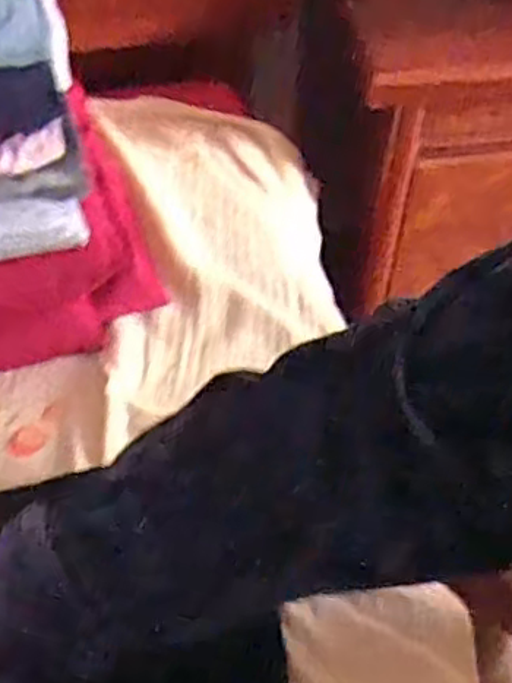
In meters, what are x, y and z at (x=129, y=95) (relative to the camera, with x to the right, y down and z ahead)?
(-0.098, -0.192, 0.691)

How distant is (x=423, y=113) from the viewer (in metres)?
0.63

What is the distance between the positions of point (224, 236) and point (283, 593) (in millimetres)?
298

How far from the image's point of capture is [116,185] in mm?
598

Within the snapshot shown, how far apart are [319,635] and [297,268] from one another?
0.900ft

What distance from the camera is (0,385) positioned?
53.0 centimetres

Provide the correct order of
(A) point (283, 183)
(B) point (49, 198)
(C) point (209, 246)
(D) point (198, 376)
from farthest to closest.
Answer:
(A) point (283, 183) → (C) point (209, 246) → (D) point (198, 376) → (B) point (49, 198)

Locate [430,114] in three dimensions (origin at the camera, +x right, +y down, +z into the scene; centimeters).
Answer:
(13.0, -16.6, 63.7)

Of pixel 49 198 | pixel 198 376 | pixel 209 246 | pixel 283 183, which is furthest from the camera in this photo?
pixel 283 183

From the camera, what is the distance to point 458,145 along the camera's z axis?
67.2 cm

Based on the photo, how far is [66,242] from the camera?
1.630ft

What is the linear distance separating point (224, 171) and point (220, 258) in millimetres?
90

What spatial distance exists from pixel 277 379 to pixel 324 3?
0.41 meters

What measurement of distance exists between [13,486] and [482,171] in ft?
1.46

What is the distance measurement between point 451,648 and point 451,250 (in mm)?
425

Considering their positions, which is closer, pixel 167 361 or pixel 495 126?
pixel 167 361

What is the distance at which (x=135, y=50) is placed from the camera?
27.73 inches

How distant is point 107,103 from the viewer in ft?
2.23

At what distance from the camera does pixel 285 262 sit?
2.016 ft

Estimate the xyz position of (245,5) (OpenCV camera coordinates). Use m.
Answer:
(-0.007, -0.259, 0.684)

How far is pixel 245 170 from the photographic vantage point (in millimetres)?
665

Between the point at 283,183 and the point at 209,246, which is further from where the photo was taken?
the point at 283,183
